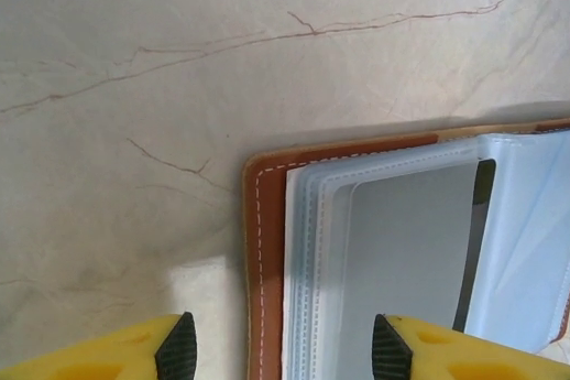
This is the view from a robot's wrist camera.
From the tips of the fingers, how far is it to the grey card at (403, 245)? 1.7in
